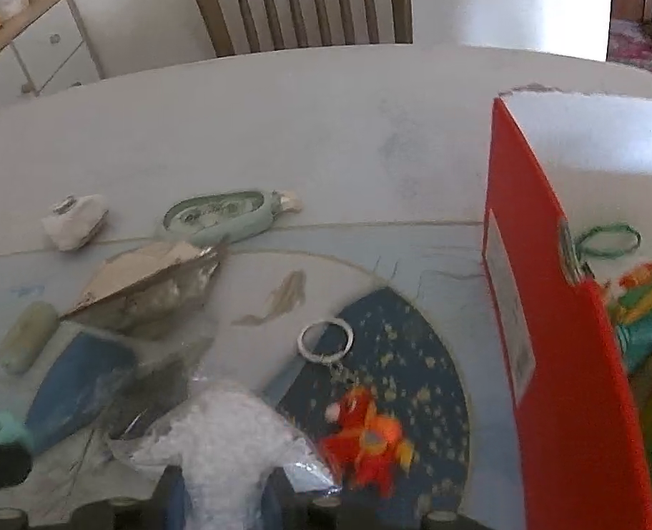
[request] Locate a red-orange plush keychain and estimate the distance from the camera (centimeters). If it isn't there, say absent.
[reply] (364, 440), 22 centimeters
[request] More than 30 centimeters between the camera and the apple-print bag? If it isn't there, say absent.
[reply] absent
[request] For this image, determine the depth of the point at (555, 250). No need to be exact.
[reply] 18 centimeters.
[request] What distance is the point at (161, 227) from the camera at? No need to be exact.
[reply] 34 centimeters.
